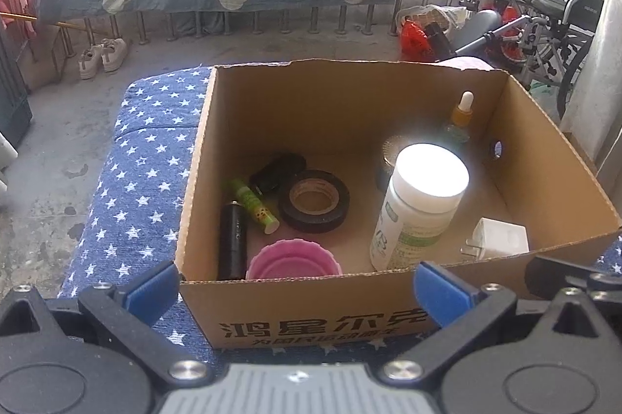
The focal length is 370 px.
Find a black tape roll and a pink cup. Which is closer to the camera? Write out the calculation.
Black tape roll: pixel (314, 201), depth ≈ 34.3 cm
Pink cup: pixel (293, 261), depth ≈ 27.2 cm
Depths: 27.2 < 34.3
Answer: pink cup
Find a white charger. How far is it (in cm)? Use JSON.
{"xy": [500, 239], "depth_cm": 25.7}
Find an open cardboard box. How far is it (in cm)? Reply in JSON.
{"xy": [557, 144], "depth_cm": 27.5}
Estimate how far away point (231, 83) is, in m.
0.331
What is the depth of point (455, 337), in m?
0.067
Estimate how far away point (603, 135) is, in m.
0.899
